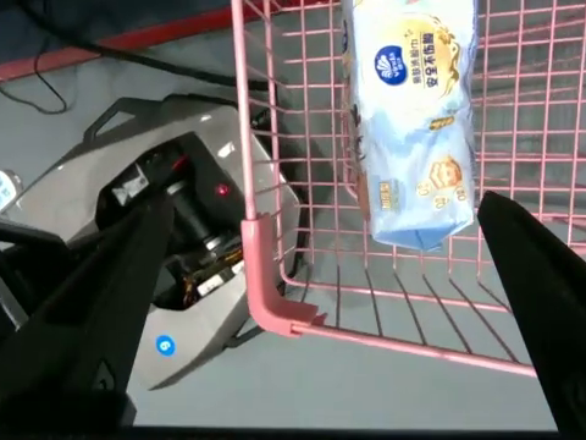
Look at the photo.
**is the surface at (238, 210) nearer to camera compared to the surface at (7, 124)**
Yes.

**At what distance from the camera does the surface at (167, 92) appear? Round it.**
~105 centimetres.

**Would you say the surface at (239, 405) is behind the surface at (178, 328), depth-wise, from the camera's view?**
Yes.

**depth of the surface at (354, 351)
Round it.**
~106 centimetres.

